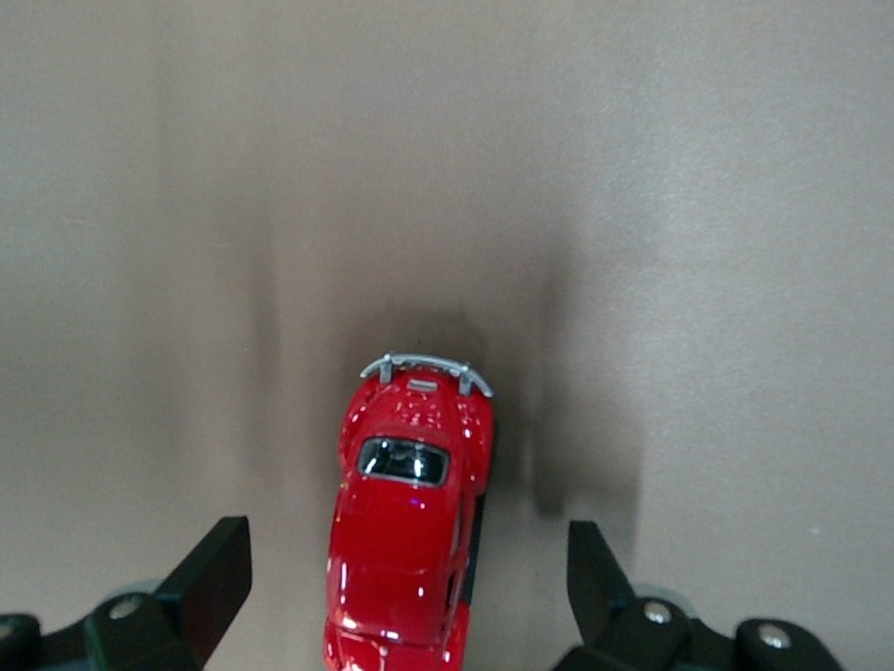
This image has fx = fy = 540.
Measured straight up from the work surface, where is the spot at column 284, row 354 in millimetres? 0 mm
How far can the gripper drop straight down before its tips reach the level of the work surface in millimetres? 15 mm
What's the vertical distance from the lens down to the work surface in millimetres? 165 mm
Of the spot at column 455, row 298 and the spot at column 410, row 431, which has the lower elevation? The spot at column 455, row 298
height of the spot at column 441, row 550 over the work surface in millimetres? 37 mm
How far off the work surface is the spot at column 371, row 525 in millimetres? 39 mm
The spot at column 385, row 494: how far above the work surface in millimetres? 36 mm
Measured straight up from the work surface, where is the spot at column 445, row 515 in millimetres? 35 mm
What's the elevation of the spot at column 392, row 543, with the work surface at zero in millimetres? 40 mm
